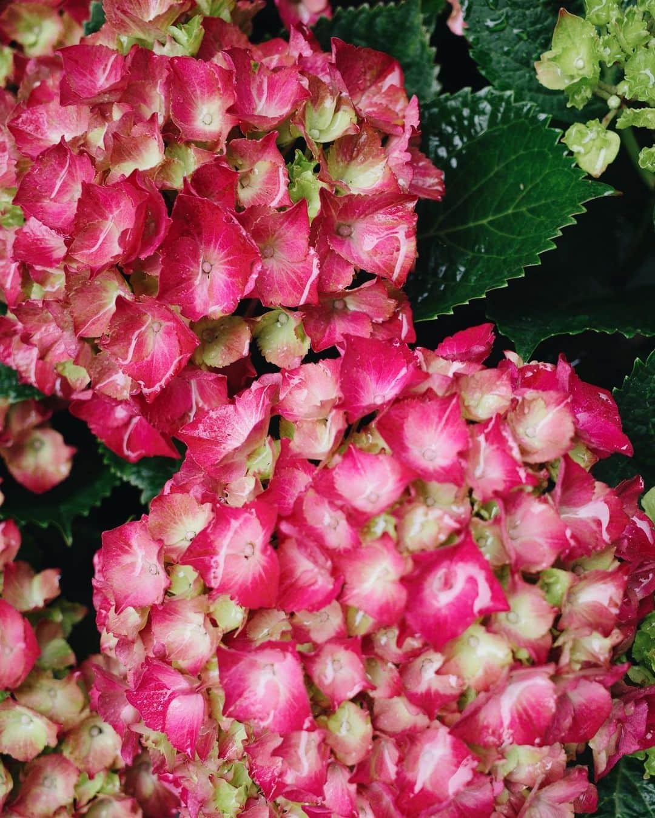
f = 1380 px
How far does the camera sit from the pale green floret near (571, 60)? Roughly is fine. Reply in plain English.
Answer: The depth is 42 cm.
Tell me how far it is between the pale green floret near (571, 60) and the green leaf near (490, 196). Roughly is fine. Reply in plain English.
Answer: Estimated: 6 cm.
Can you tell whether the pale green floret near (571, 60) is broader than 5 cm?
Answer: nope
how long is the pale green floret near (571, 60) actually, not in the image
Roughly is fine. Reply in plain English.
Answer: It's 3 cm long.
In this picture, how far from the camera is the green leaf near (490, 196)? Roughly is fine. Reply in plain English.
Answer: Around 46 cm.
